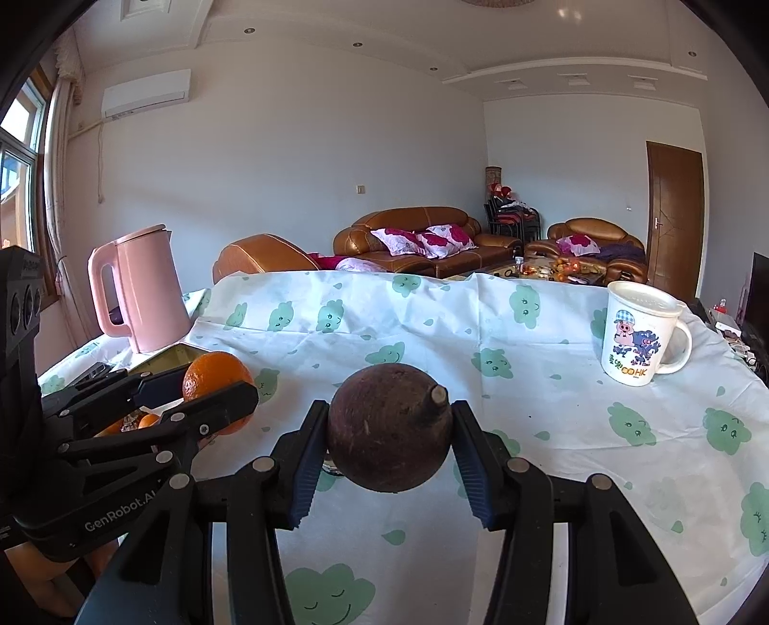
How wide does the dark brown round fruit measure?
=> Around 0.044m
Tell me: the orange at 212,372 or the pink kettle, which is nearer the camera?
=> The orange
What depth does the camera see the dark brown round fruit at?
=> Around 0.091m
what depth is the white cartoon mug at
=> Around 0.210m
